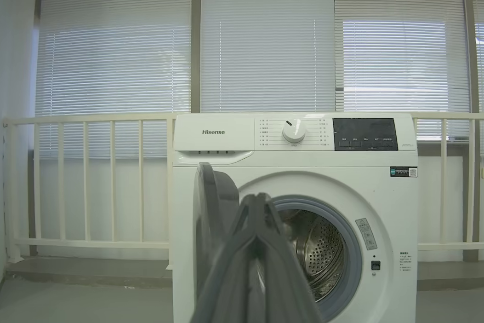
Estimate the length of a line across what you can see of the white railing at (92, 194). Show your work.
Physical span ≈ 73.6 cm
Edge pixels: (89, 115), (94, 247)
Span in pixels = √((94 − 89)² + (247 − 115)²) = 132 px
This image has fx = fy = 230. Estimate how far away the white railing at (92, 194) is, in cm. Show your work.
Depth = focal length × physical span ÷ span in pixels = 230 × 73.6 ÷ 132 = 128.2 cm
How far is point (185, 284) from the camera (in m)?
0.52
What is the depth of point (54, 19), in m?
1.33
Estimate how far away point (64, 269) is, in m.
1.24
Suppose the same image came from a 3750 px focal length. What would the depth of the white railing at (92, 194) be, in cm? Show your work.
Depth = focal length × physical span ÷ span in pixels = 3750 × 73.6 ÷ 132 = 2090.9 cm
